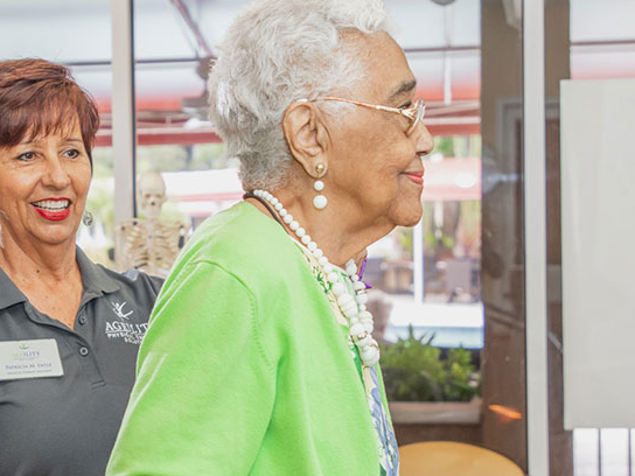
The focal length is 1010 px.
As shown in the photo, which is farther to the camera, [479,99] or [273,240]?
[479,99]

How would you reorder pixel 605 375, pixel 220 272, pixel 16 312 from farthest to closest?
pixel 605 375, pixel 16 312, pixel 220 272

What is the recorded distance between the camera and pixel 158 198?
11.2 ft

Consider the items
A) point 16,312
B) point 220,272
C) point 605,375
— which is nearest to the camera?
point 220,272

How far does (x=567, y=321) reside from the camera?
3.66 meters

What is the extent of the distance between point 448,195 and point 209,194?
34.2 inches

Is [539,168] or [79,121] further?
[539,168]

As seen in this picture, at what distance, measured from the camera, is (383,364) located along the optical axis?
12.4 ft

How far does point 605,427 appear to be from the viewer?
365 centimetres

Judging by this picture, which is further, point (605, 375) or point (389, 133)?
point (605, 375)

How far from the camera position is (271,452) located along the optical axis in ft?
3.68

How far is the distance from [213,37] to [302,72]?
2.61 metres

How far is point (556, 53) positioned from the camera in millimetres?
3682

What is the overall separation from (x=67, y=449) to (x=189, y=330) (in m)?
0.70

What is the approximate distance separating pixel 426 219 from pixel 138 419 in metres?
2.78

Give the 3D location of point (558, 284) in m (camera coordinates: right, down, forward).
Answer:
(0.83, 0.16, 3.67)

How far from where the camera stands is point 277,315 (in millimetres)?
1107

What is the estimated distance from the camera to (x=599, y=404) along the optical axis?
3.64 metres

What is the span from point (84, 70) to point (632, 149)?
1945mm

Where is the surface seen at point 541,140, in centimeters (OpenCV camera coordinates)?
(76, -34, 366)

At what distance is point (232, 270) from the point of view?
3.58 ft

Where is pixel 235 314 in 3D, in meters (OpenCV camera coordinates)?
(-0.09, 0.08, 1.07)

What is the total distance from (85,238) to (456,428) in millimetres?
1528
